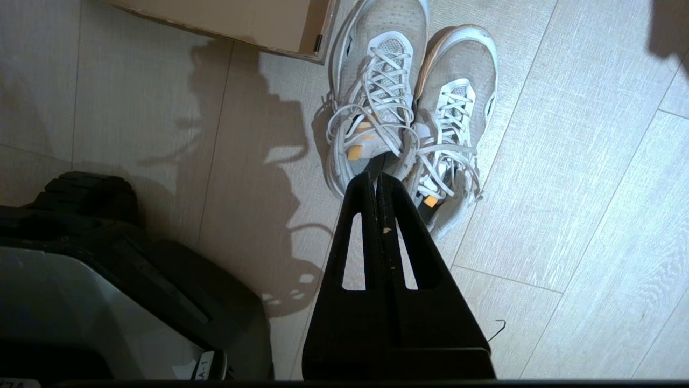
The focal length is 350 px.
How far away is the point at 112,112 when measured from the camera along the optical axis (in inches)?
19.77

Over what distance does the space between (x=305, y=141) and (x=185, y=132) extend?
0.178 meters

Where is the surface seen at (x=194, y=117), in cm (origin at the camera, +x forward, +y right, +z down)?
(50.4, -22.2, -11.4)

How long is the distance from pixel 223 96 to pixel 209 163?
10.1cm

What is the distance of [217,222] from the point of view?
0.551 m

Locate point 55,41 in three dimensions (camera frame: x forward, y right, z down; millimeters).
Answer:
(475, -404, -213)

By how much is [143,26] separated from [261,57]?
16.4 centimetres

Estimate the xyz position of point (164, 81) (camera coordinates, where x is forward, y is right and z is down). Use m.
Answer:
(0.491, -0.259, -0.162)

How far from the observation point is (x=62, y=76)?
487mm

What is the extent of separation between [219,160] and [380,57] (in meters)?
0.276

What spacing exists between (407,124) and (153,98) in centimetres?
36.4

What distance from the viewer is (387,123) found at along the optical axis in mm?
460

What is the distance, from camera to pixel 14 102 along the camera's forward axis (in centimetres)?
49.6

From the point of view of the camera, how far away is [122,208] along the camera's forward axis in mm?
489

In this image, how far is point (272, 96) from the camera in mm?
501

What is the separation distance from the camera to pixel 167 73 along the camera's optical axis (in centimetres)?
48.8

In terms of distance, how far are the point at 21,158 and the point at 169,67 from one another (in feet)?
0.900

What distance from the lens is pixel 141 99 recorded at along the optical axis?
497 millimetres
